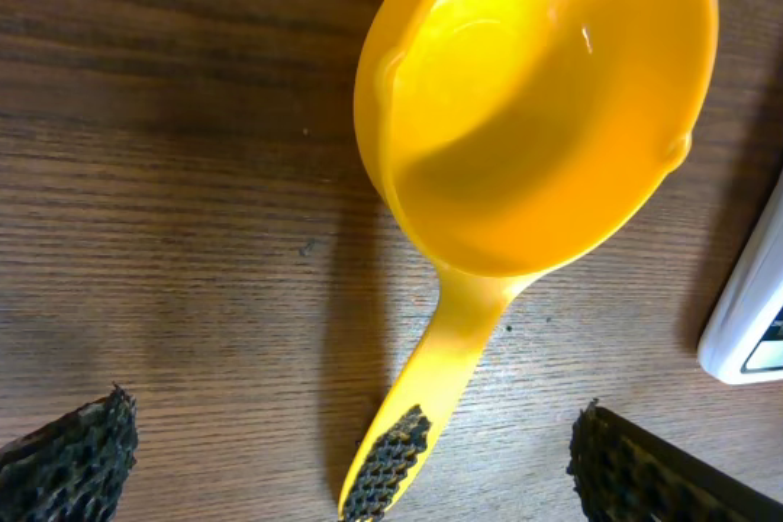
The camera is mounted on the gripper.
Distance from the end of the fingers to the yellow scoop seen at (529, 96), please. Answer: Around 3.2in to the yellow scoop seen at (529, 96).
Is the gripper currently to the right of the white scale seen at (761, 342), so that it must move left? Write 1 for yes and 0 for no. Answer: 0
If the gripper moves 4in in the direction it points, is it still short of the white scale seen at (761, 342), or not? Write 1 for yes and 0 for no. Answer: 0
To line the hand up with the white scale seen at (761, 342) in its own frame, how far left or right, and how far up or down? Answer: Go 5.3in right and 0.8in down.
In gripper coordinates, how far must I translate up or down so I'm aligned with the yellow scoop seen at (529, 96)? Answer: Move 2.3in up.
